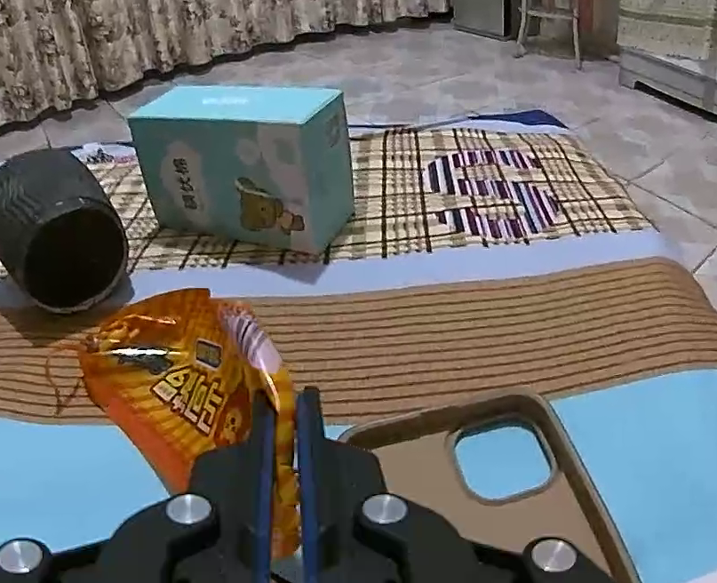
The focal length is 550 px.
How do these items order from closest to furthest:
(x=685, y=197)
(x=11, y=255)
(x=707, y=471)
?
(x=707, y=471) < (x=11, y=255) < (x=685, y=197)

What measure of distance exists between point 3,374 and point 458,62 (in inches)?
87.40

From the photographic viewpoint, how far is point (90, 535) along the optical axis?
149 mm

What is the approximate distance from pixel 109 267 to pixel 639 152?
1564mm

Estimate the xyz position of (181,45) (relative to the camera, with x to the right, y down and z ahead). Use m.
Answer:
(-0.761, -1.089, 2.158)

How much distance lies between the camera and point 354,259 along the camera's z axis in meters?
0.26

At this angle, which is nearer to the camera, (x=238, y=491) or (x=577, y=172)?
(x=238, y=491)

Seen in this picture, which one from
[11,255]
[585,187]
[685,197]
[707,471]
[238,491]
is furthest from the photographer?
[685,197]

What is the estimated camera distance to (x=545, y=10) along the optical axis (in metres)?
2.20

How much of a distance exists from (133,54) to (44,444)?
2.29 metres

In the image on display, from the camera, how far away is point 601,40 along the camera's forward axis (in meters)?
2.15

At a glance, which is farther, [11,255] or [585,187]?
[585,187]

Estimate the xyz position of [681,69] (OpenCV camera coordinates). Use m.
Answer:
(1.206, -0.765, 1.620)

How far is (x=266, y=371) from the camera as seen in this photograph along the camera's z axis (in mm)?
120

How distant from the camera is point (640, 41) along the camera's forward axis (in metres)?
1.72

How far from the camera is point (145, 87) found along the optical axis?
7.069 ft

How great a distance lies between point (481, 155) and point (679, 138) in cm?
154.8

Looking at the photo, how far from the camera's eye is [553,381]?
0.19 meters

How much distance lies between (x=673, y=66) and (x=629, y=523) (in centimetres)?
204.7

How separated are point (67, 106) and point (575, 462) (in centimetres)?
235.9

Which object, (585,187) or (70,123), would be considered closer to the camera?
(585,187)

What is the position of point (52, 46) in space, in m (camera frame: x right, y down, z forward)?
(-1.209, -0.988, 1.795)

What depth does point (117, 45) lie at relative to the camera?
6.422ft
